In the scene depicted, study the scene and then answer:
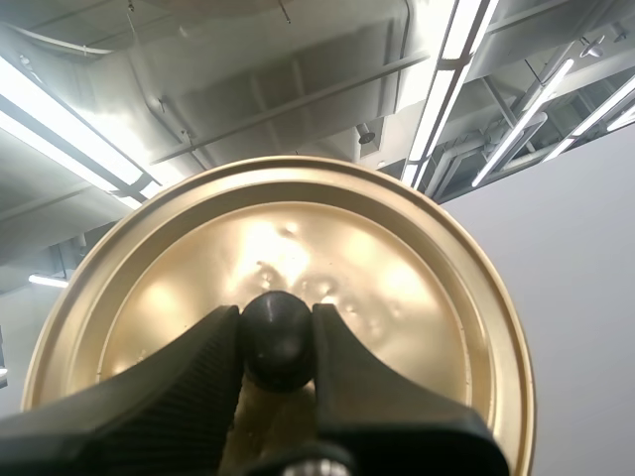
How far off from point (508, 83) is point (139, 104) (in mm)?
2743

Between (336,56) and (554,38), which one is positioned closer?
(336,56)

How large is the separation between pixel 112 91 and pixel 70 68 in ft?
0.574

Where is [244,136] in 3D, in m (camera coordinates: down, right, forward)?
(-0.571, -0.462, 2.306)

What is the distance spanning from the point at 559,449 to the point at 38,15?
7.061 feet

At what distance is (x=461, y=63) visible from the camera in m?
1.993

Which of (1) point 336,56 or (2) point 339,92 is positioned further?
(2) point 339,92

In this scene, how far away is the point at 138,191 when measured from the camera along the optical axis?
2.170 meters

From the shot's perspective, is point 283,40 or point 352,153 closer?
point 283,40

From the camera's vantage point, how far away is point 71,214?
2475 millimetres

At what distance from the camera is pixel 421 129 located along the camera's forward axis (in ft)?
8.709

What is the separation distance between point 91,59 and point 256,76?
2.358ft

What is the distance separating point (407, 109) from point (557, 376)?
259.4 cm

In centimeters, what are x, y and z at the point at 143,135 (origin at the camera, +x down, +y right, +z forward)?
(-51.2, -94.4, 203.6)

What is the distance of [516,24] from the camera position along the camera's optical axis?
2123mm

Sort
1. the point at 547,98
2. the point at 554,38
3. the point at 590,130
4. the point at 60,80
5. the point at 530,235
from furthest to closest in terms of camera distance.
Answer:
1. the point at 590,130
2. the point at 547,98
3. the point at 554,38
4. the point at 60,80
5. the point at 530,235

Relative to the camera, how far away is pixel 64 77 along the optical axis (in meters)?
1.691

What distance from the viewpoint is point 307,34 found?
1751 millimetres

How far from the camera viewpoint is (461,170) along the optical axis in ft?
14.056

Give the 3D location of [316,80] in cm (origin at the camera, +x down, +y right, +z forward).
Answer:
(-79.9, -3.2, 203.9)

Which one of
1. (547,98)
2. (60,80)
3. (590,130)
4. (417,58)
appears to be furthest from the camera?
(590,130)

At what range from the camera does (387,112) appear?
98.96 inches

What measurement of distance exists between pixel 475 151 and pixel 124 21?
3.273 m
